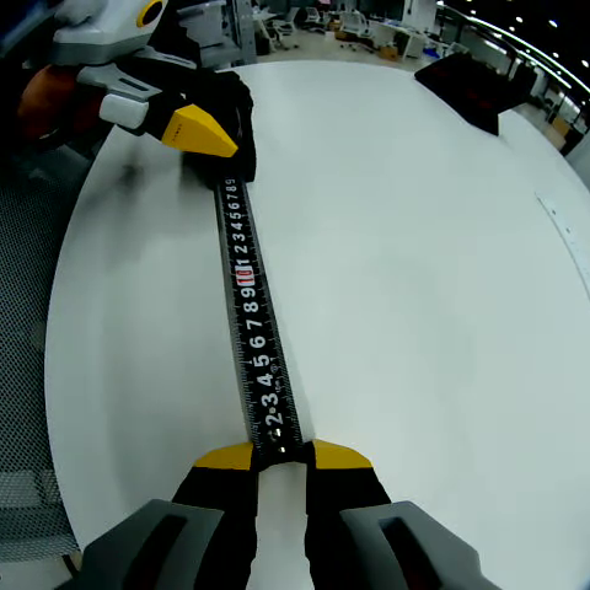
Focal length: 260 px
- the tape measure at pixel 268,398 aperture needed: 0.023 meters
